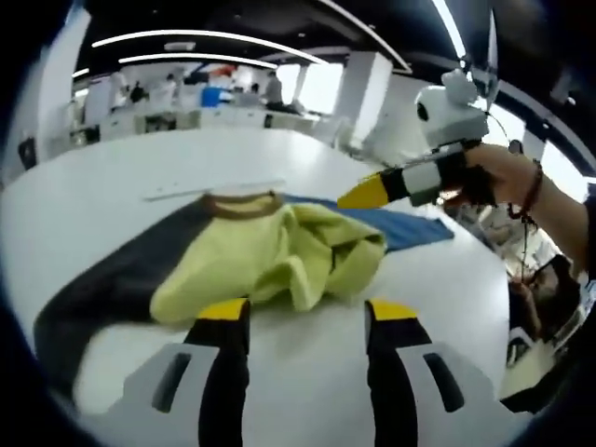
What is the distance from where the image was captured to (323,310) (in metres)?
0.183

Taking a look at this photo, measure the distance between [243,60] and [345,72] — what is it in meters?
3.092

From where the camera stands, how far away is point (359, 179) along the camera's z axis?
57.3 centimetres

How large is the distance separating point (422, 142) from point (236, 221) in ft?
15.603

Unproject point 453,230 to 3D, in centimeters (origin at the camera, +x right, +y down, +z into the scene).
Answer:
(42.5, 3.3, 45.0)

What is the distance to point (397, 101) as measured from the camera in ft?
12.679

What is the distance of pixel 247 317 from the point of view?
0.304 ft

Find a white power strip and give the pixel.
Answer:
(209, 189)

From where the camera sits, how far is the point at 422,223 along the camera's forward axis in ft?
1.398

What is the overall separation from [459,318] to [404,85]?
17.508 ft

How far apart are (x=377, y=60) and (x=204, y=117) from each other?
12.475 feet

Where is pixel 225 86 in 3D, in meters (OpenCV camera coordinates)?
(-2.460, -4.101, 4.756)

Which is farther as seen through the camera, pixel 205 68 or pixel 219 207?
pixel 205 68

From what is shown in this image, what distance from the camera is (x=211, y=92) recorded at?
1.697 m

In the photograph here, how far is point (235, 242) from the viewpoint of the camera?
231 mm

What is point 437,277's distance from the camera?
265 millimetres

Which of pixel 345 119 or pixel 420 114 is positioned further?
pixel 345 119

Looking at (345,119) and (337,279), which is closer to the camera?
(337,279)
